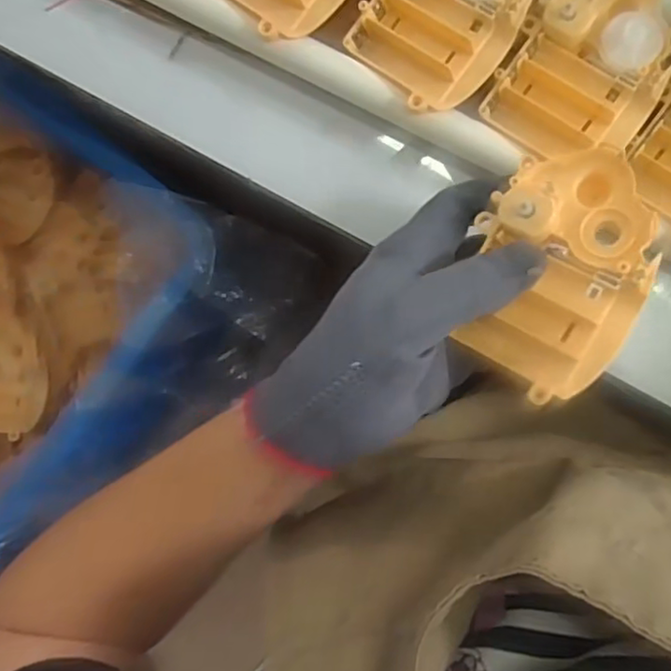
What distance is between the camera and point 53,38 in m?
0.350

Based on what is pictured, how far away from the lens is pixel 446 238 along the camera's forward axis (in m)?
0.265

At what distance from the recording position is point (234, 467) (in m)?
0.285

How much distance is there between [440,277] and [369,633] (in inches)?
5.13

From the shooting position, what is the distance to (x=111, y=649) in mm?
326

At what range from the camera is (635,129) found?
0.947ft

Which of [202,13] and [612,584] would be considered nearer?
[612,584]

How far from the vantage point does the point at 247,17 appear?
31.3 cm

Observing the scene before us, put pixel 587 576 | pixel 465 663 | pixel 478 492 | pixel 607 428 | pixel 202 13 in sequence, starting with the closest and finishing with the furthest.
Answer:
pixel 587 576 < pixel 465 663 < pixel 478 492 < pixel 202 13 < pixel 607 428

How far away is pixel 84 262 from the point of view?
23.22 inches

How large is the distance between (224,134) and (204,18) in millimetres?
57

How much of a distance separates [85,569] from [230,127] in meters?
0.226

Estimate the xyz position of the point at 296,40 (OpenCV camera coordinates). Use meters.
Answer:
(-0.018, -0.146, 0.310)

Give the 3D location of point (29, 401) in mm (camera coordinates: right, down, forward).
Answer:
(-262, 55, 604)

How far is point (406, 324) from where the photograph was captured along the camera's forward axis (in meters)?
0.235

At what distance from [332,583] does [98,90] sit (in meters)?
0.279

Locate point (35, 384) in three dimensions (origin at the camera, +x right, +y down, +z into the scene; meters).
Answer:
(-0.258, 0.040, 0.605)

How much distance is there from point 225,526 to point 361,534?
0.058 m

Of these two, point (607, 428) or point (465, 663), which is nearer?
point (465, 663)

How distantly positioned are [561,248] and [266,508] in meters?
0.165

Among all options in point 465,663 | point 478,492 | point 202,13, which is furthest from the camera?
point 202,13

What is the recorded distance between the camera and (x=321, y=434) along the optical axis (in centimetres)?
24.5

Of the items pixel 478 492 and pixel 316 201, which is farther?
pixel 316 201
